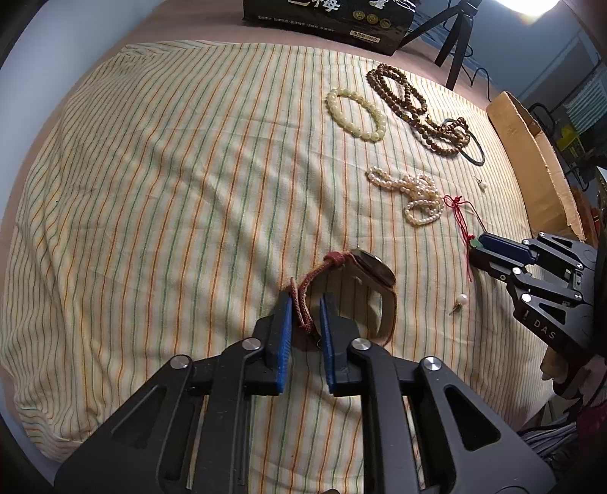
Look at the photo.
**Question:** Roughly how far is pixel (330, 94) from pixel (316, 65) in the actual scene?
**Answer:** Approximately 5.8 centimetres

**Question:** Which is closer to where the photo was taken from, pixel (315, 252) or pixel (462, 91)?
**Answer:** Pixel (315, 252)

**Question:** Tell me if pixel (316, 65) is nearer to the camera than 30 centimetres. Answer yes or no.
**Answer:** Yes

**Question:** Is pixel (107, 182) more distant from the camera than 9 centimetres? Answer yes or no.
**Answer:** Yes

**Question:** Compared to pixel (206, 246), how much farther from the lens is pixel (330, 94)?
**Answer:** Approximately 5.5 centimetres

**Question:** Compute the depth of pixel (423, 339) in camera coordinates.
**Answer:** Approximately 13.2 centimetres

